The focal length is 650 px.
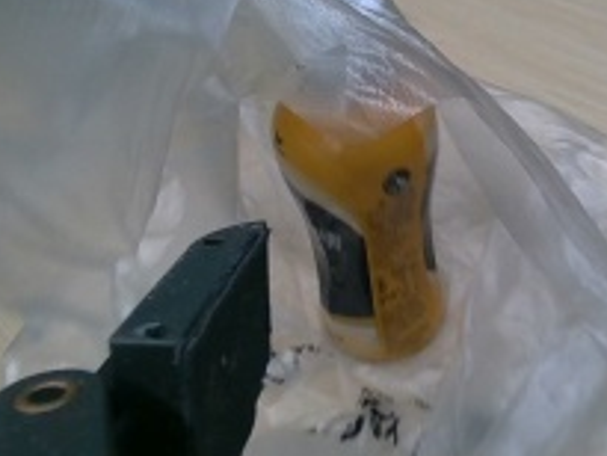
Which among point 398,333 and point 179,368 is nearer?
point 179,368

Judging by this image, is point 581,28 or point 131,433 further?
point 581,28

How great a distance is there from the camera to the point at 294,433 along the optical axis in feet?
0.895

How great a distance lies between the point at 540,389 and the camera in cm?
24.1

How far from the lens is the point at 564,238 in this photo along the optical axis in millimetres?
262

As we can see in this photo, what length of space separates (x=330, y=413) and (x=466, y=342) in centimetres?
6.7

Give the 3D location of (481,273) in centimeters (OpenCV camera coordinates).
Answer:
(8.2, 2.1, 28.8)

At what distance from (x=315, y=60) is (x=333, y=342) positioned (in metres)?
0.138

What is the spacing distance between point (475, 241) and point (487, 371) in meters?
0.066

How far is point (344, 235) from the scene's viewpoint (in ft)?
0.764

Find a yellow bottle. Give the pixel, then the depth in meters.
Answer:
[362, 220], 0.223 meters

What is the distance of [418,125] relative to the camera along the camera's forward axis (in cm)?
21.0

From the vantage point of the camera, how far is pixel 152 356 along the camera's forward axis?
2.76 inches

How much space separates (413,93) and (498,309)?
11.5 cm

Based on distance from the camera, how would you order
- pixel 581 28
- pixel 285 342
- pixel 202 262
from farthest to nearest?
pixel 581 28 → pixel 285 342 → pixel 202 262

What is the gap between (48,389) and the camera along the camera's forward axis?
0.232 ft

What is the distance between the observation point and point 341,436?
26.2 centimetres

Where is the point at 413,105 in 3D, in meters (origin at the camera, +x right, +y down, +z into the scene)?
(0.036, -0.040, 0.208)
